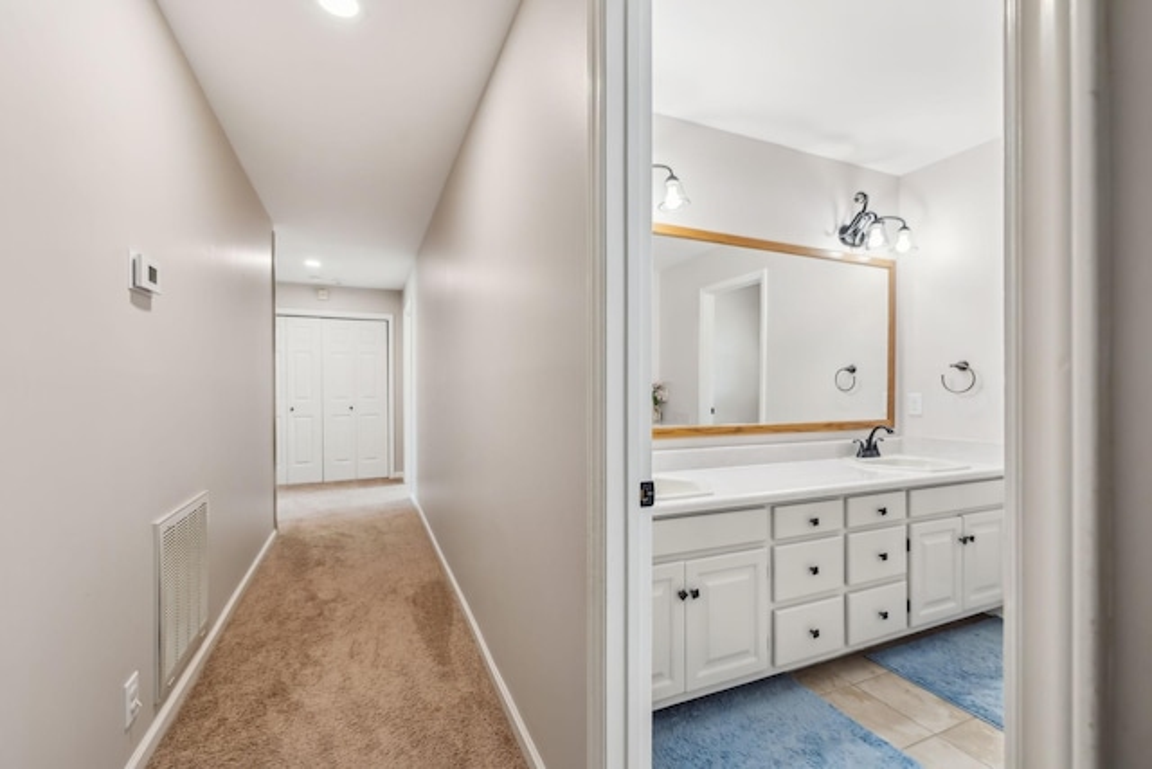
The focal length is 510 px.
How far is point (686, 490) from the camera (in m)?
1.981
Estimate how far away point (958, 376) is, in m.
2.641
